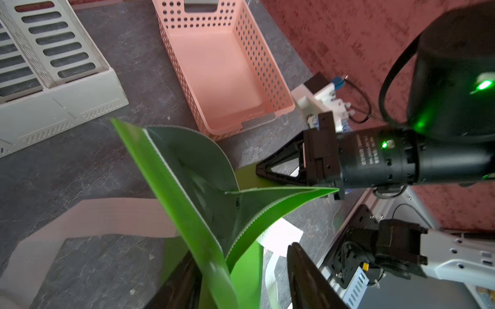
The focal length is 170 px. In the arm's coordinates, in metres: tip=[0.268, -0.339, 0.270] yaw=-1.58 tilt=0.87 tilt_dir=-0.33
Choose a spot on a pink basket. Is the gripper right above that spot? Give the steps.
Pink basket: at (227, 71)
Where the gripper would land: (197, 228)
Offset right in the picture ≈ 0.043 m
Offset up in the picture ≈ 0.346 m
Picture right, in the arm's axes = (cos(yaw), sin(yaw)) = (cos(-1.58), sin(-1.58)) = (-0.009, -1.000)
Picture up, in the arm's axes = (-sin(yaw), cos(yaw)) = (1.000, -0.009)
Move = offset right · picture right + offset up · picture up = 0.043 · (-0.009, -1.000) + 0.346 · (1.000, -0.009) = (0.346, -0.046) m
Target = tip + move = (0.268, -0.339) + (0.346, -0.046) = (0.614, -0.385) m
Distance to move = √(0.346² + (-0.046)²) = 0.349 m
Lined up (within 0.02 m)? 0.349 ≥ 0.02, so no
